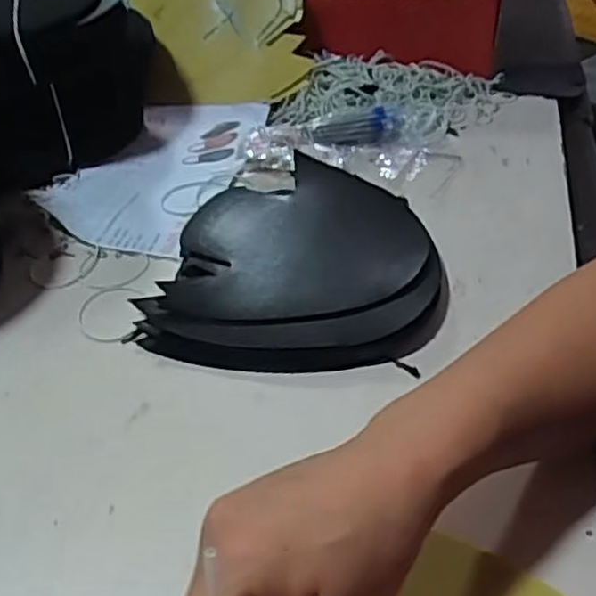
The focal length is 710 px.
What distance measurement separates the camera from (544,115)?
624mm

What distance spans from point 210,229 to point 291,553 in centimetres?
31.5

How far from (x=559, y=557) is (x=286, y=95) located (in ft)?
1.472

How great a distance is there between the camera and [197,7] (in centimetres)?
67.5

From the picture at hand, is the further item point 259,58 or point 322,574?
point 259,58

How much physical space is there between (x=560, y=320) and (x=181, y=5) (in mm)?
507

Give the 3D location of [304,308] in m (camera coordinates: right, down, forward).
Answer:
(0.004, 0.007, 0.459)

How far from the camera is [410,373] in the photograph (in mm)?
430

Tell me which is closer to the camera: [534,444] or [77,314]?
[534,444]

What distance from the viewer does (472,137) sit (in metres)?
0.612

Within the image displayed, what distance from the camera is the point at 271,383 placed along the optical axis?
17.03 inches

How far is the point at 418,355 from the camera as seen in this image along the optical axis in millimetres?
437

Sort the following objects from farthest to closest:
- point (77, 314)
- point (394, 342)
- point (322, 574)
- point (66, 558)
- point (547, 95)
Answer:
point (547, 95) → point (77, 314) → point (394, 342) → point (66, 558) → point (322, 574)

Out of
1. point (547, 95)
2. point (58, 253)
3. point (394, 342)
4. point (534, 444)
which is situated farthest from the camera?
point (547, 95)

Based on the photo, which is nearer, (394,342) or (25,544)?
(25,544)

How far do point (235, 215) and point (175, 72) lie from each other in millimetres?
220

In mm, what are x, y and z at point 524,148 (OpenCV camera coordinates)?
(187, -124, 589)

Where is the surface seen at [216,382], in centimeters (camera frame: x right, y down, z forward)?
(-5.0, 5.2, 43.7)

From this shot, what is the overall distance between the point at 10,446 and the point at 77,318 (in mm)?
105

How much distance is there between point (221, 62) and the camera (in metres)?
0.670

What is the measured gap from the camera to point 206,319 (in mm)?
463

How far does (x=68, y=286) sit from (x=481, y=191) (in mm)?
321

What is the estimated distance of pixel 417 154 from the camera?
589 millimetres
